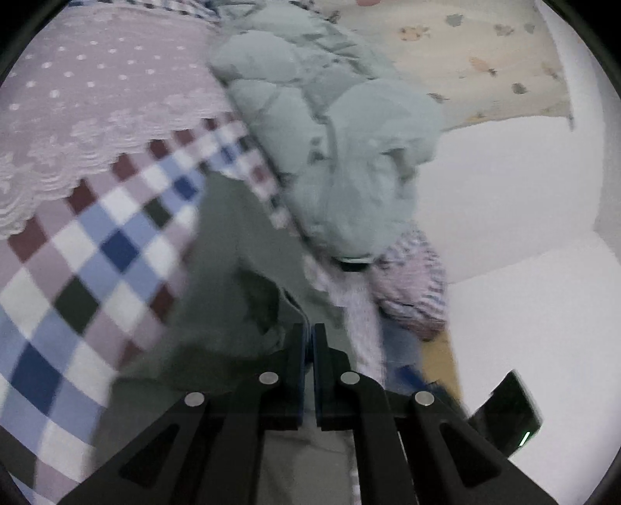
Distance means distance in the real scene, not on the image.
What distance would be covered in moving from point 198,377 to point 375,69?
2.006 ft

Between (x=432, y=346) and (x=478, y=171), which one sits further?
(x=432, y=346)

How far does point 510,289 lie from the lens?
1.189m

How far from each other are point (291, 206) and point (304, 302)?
0.149 metres

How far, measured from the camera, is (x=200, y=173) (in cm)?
20.4

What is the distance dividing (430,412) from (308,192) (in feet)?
1.061

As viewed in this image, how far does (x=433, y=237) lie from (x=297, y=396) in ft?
4.644

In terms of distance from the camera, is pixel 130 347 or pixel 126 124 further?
pixel 126 124

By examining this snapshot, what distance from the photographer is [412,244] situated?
2.624 ft

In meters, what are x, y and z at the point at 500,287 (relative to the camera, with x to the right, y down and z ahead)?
(1.354, 0.125, 1.254)

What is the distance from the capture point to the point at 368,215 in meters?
0.342

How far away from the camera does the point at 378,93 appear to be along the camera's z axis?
33.8 centimetres

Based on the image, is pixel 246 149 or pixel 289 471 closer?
pixel 289 471

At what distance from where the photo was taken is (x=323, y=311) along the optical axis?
35.7cm

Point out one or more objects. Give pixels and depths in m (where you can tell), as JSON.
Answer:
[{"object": "dark grey-green garment", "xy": [233, 253], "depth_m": 0.211}, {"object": "pink striped cloth", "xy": [411, 288], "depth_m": 0.888}, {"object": "pink lace blanket", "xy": [97, 97]}, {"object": "pale green puffy jacket", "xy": [330, 136], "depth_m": 0.322}, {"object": "white wall", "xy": [505, 194], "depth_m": 0.980}, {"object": "checkered bedsheet", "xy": [97, 249]}]

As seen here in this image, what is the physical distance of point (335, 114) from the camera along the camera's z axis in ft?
1.090

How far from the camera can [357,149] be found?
12.46 inches

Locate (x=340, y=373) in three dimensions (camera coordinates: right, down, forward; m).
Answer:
(0.013, 0.038, 0.082)
